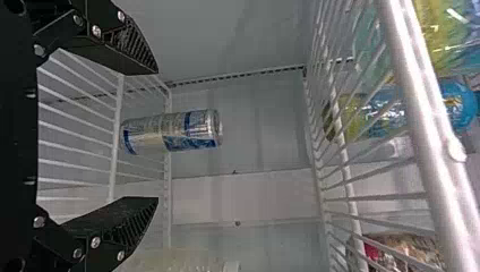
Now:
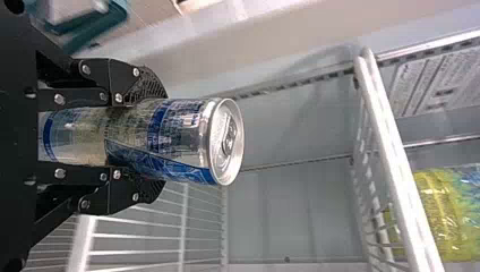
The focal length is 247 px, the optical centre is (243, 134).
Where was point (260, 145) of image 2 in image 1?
[211, 38]
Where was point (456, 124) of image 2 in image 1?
hidden
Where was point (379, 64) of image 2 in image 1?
out of view
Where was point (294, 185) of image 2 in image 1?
[245, 99]
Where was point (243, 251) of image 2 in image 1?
[189, 165]
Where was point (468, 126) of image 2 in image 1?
hidden
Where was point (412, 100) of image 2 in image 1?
out of view
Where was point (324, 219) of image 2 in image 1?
[273, 132]
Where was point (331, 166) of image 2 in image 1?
[283, 80]
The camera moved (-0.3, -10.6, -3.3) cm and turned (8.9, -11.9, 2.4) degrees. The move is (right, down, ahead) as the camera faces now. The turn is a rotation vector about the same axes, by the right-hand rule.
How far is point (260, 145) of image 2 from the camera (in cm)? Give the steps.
Same point in image 1: (211, 38)
Lens distortion: small
Without the rotation = (211, 38) rotated by (-8.9, 11.9, -2.4) degrees = (260, 81)
Parallax in y = 81 - 145 = -64 px
Pixels from centre = 81 - 134 = -53 px
Depth = (focal length * move down - pixels from centre * move ahead) / parallax = (247 * (-10.6) - (-53) * (-3.3)) / (-64) = (-2618.2 - 174.9) / (-64) = -2793.1 / (-64) = 43.6 cm
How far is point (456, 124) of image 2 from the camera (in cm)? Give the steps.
Same point in image 1: hidden, so can't triangulate
Depth by eye ~ 37.3 cm
